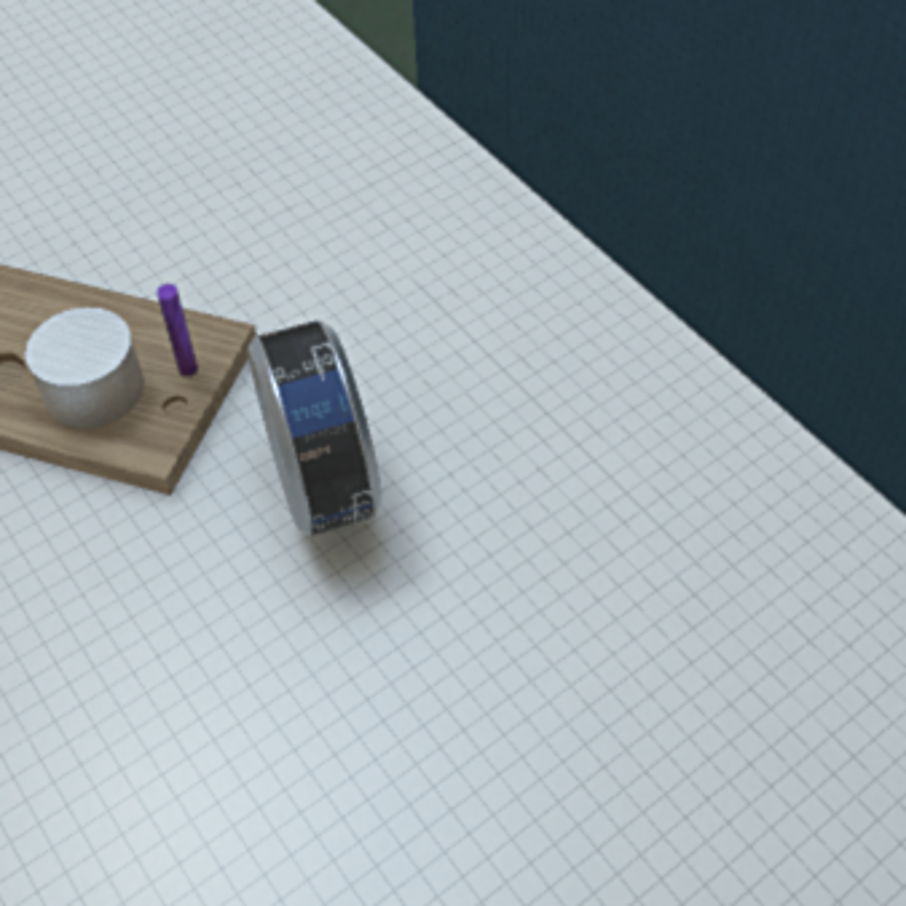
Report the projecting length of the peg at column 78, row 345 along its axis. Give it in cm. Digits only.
3.0
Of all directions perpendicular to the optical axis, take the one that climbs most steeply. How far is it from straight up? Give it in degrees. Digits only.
54
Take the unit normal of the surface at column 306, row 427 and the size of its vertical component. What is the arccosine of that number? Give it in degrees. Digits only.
37
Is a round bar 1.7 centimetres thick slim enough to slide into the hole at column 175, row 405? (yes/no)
No.
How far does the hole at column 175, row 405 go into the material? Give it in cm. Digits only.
0.4
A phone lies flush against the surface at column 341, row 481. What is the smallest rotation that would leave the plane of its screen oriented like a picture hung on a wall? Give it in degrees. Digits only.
19
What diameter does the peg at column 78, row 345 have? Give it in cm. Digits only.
4.4
